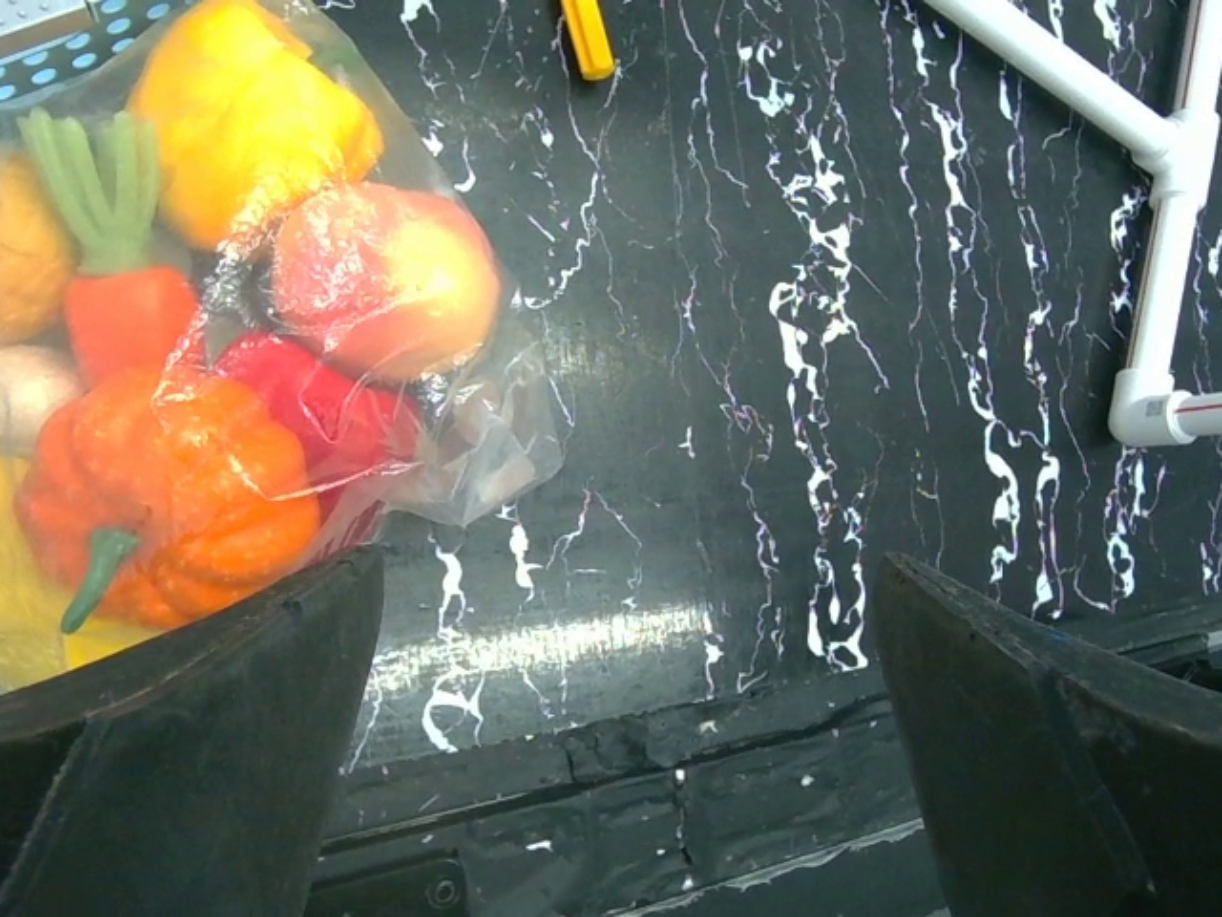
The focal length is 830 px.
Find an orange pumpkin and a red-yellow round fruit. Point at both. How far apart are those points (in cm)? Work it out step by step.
Orange pumpkin: pixel (176, 478), depth ≈ 23.0 cm
Red-yellow round fruit: pixel (386, 277), depth ≈ 27.3 cm
Gap in the image plane ≈ 8.1 cm
Depth gap = 27.3 − 23.0 = 4.3 cm
Straight-line distance = √(gap in the image plane² + depth gap²) = √(8.1² + 4.3²) = 9.2 cm
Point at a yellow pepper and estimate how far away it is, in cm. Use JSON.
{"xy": [252, 115], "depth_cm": 27.2}
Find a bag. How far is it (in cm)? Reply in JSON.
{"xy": [472, 430], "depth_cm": 30.9}
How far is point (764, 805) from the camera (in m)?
0.435
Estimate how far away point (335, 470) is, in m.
0.255
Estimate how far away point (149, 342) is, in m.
0.270
